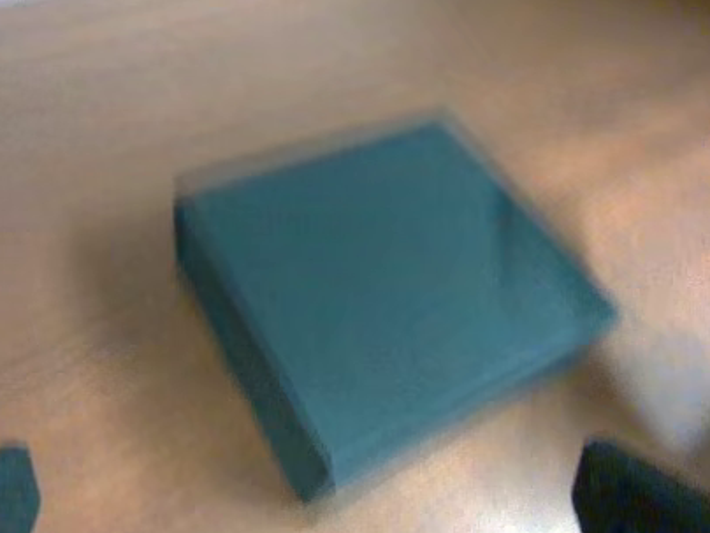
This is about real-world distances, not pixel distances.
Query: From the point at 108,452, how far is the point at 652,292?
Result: roughly 42.6 centimetres
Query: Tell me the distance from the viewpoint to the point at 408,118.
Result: roughly 54.3 centimetres
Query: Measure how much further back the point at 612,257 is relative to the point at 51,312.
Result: roughly 14.7 centimetres
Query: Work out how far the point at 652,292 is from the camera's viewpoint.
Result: roughly 48.3 centimetres
